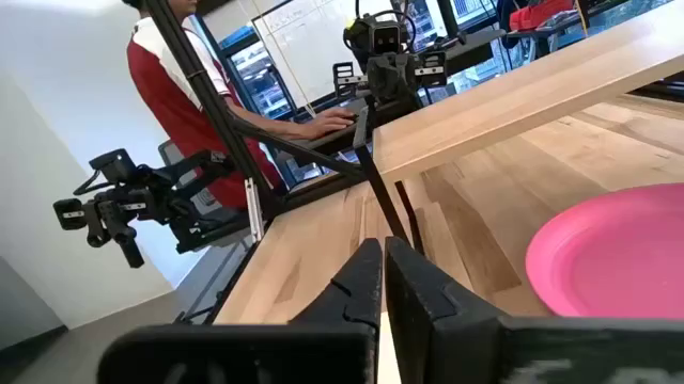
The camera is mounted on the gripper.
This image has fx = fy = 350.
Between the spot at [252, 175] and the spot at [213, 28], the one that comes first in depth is the spot at [252, 175].
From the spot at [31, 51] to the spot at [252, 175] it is 2.47 meters.
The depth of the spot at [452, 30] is 1.40 meters.
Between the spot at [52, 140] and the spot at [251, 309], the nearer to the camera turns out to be the spot at [251, 309].
